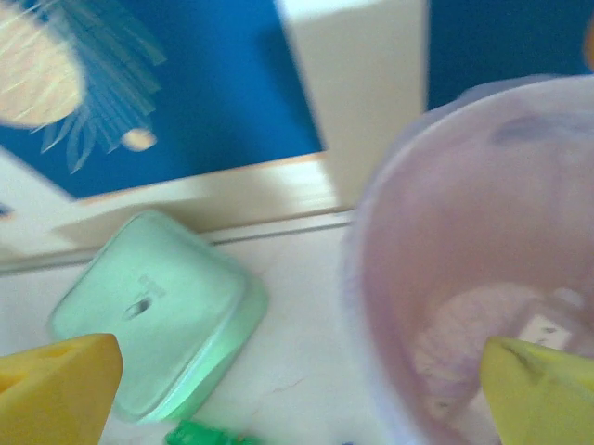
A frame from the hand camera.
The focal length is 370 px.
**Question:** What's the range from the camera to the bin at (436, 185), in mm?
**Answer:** 288mm

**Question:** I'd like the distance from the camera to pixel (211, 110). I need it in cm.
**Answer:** 42.0cm

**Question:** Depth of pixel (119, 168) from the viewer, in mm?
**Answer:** 510mm

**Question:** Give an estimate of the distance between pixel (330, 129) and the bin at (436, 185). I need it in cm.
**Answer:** 19.2cm

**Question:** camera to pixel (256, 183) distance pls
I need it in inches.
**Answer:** 21.2in

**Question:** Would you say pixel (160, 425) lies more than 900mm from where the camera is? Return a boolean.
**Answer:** false

